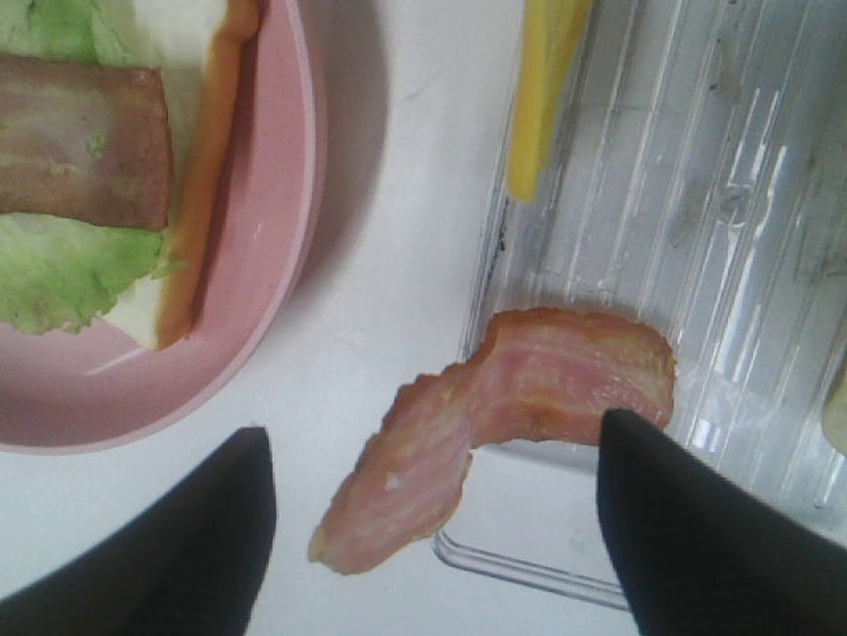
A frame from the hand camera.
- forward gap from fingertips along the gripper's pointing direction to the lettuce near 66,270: 0.089 metres
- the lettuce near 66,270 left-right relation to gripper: left
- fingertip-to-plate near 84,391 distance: 0.157 metres
